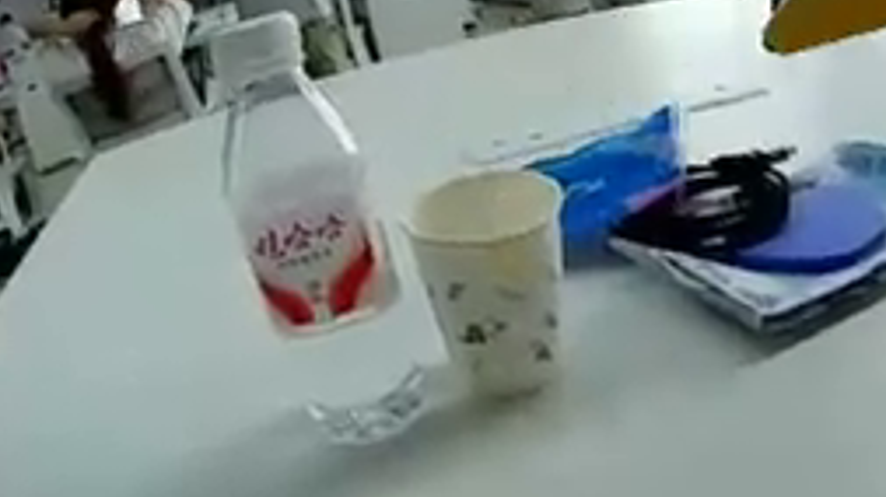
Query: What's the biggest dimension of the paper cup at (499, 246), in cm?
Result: 9.8
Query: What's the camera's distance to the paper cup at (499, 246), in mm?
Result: 274
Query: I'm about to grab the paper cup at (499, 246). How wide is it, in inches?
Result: 2.1
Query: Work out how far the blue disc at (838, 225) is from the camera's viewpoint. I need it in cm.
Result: 37.1
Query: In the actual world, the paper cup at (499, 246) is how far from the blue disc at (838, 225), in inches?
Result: 8.4
